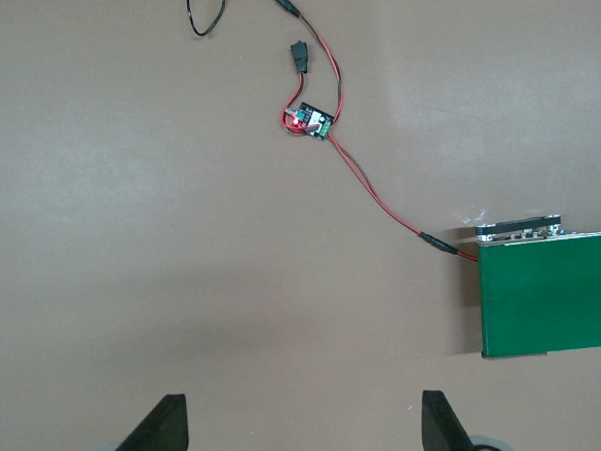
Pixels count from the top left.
Wrist image vertical direction from the tool axis for the small circuit board at (x=313, y=118) = up
